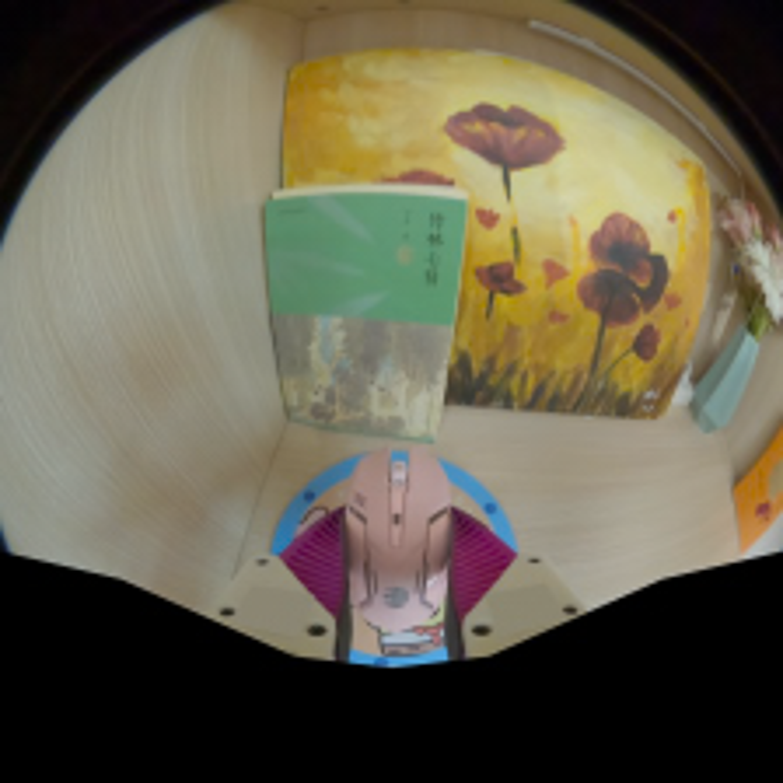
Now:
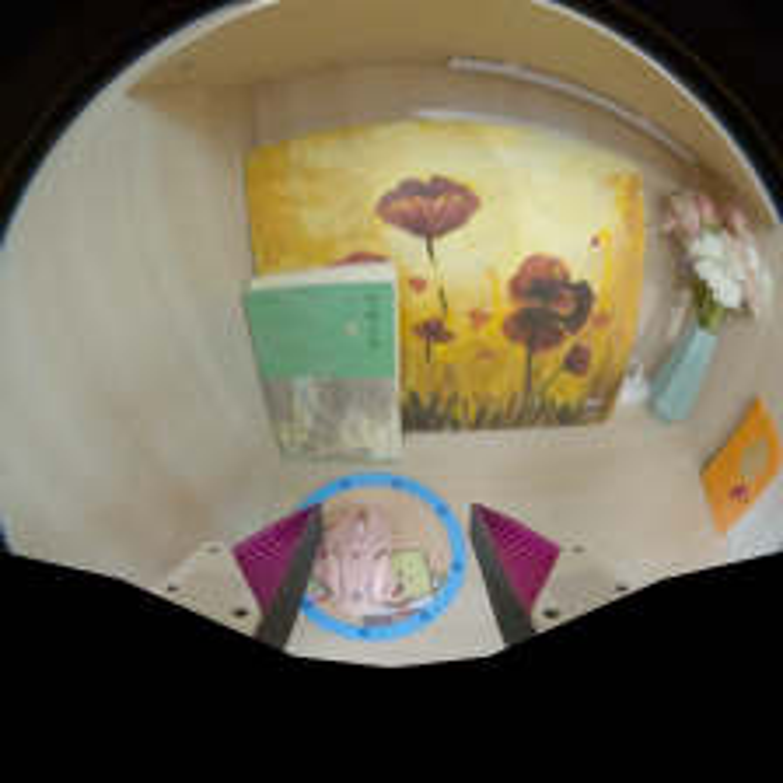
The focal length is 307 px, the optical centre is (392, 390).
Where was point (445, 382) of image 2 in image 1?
[505, 346]
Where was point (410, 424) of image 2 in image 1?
[455, 395]
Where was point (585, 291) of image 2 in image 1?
[662, 266]
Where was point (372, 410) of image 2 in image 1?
[414, 368]
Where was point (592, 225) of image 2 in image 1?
[669, 199]
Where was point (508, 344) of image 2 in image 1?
[582, 309]
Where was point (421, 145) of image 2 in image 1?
[500, 76]
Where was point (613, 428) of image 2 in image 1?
[662, 427]
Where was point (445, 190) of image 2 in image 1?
[527, 123]
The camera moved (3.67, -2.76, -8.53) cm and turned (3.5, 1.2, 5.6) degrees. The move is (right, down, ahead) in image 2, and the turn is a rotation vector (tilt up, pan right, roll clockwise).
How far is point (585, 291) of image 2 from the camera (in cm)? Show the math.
Match in image 1: (662, 266)
Lens distortion: too large to triangulate
Estimated depth ≈ 30.2 cm
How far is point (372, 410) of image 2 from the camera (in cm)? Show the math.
Match in image 1: (414, 368)
Lens distortion: small
With the camera's turn undone = (414, 368) rotated by (-3.5, -1.2, -5.6) degrees = (406, 385)
Parallax in x = 406 − 372 = 34 px
Pixels from centre = 406 − 392 = 14 px
Depth = (focal length × move right − pixels from centre × move ahead) / parallax = (307 × 3.67 − 14 × (-8.53)) / 34 = (1126.69 − (-119.42)) / 34 = 1246.11 / 34 = 36.7 cm
